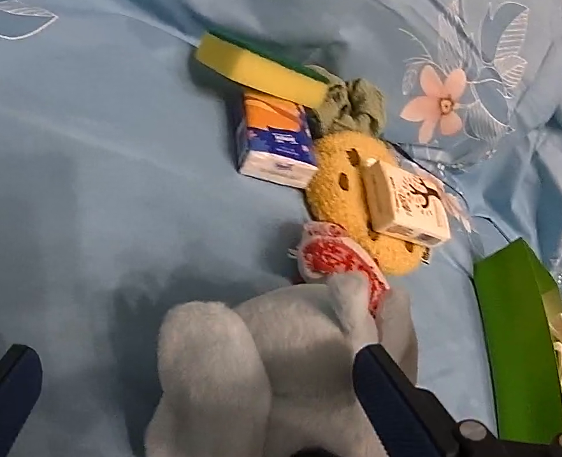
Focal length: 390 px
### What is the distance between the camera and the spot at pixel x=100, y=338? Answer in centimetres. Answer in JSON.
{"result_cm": 14.9}

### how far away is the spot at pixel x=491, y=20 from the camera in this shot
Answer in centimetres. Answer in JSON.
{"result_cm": 34.6}

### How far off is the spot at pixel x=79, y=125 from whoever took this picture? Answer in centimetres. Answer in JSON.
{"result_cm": 20.0}

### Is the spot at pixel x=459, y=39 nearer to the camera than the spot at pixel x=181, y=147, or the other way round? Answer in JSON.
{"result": "spot at pixel x=181, y=147"}

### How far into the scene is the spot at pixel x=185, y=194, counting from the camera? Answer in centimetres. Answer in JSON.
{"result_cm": 22.2}

